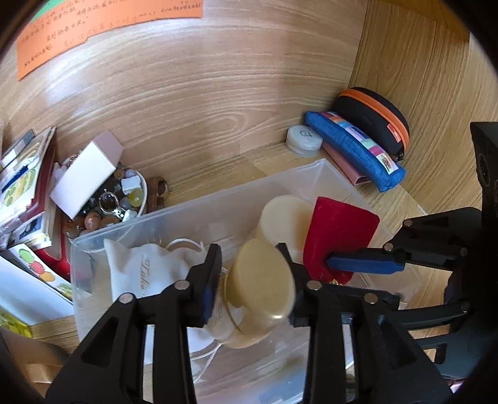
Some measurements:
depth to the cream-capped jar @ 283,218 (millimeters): 145
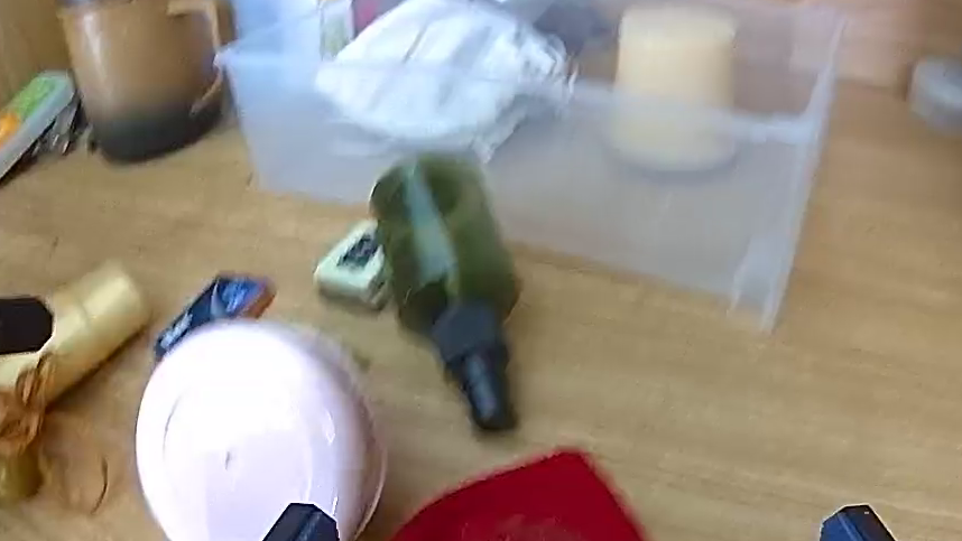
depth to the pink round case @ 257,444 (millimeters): 138
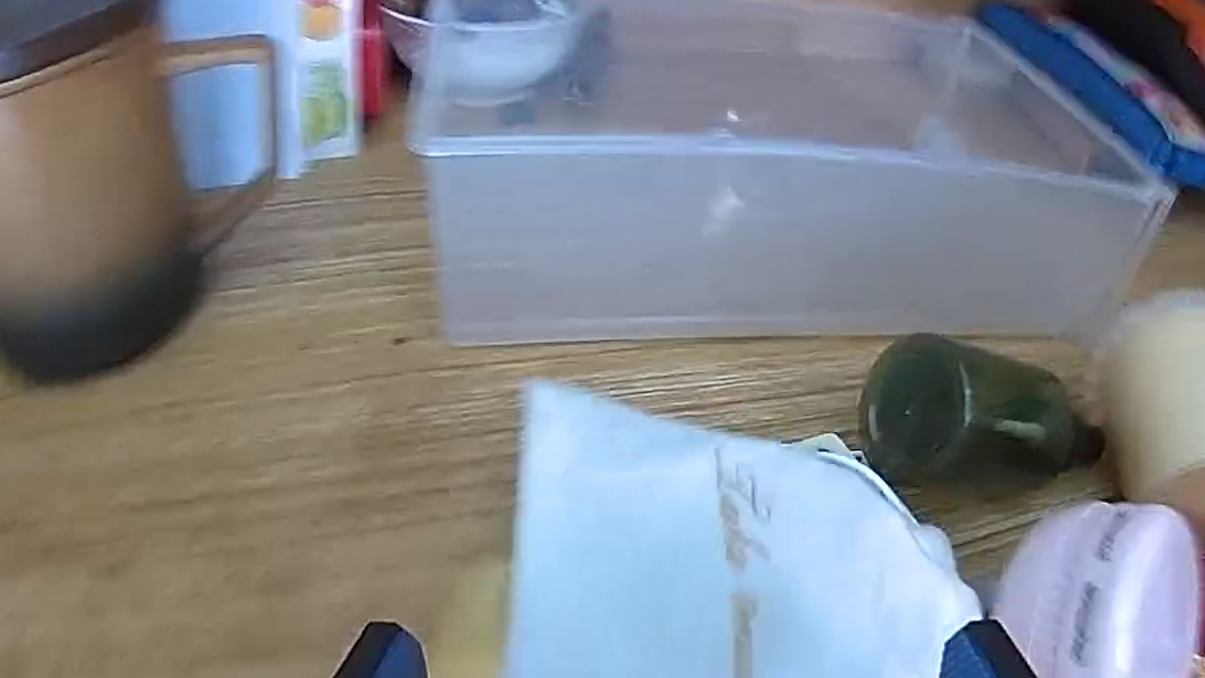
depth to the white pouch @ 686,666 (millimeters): 134
